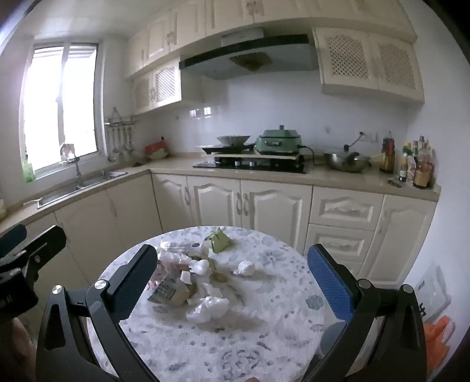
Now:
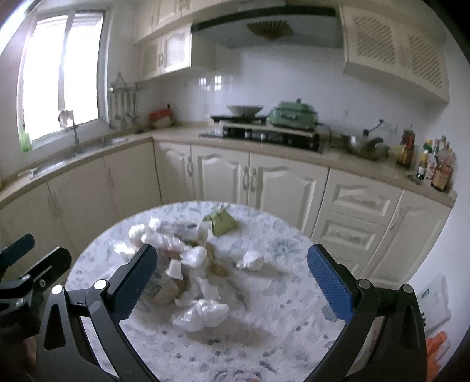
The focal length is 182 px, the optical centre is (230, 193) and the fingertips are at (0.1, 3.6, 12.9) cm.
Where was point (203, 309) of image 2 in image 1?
[210, 302]
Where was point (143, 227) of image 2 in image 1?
[157, 248]
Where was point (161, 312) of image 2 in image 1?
[177, 312]
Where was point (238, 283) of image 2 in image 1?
[236, 286]
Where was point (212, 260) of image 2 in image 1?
[213, 270]
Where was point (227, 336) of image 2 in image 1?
[230, 325]
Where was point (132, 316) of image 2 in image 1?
[153, 316]
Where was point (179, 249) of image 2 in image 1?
[187, 262]
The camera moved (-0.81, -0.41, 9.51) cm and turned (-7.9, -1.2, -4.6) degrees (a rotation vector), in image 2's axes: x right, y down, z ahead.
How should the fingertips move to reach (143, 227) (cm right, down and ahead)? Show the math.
In image 1: (157, 248)
Lens distortion: small
Corrected for the turn = (157, 248) rotated by (7.9, 1.2, 4.6) degrees = (160, 216)
Shift in x = 160 - 143 = 17 px
Pixels from centre = 160 - 230 = -70 px
Depth = (focal length × move right - pixels from centre × move ahead) / shift = (182 × (-0.81) - (-70) × 9.51) / 17 = (-147.42 - (-665.7)) / 17 = 518.28 / 17 = 30.5 cm
Right of the camera ≈ -16.1 cm
Down from the camera ≈ 6.3 cm
From the fingertips = (right, down, depth) - fingertips = (-16.1, 6.3, 30.5) - (0.1, 3.6, 12.9) = (-16.2, 2.7, 17.6) cm
Between the fingers? no
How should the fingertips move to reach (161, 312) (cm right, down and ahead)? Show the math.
In image 1: (177, 312)
Lens distortion: significant, but it mostly cancels in the depth
Corrected for the turn = (177, 312) rotated by (7.9, 1.2, 4.6) degrees = (177, 274)
Shift in y = 274 - 312 = -38 px
Pixels from centre = 274 - 193 = 81 px
Depth = (focal length × move down - pixels from centre × move ahead) / shift = (182 × (-0.41) - 81 × 9.51) / (-38) = (-74.62 - 770.31) / (-38) = -844.93 / (-38) = 22.2 cm
Right of the camera ≈ -10.6 cm
Down from the camera ≈ 18.6 cm
From the fingertips = (right, down, depth) - fingertips = (-10.6, 18.6, 22.2) - (0.1, 3.6, 12.9) = (-10.7, 15.0, 9.3) cm
Between the fingers? no
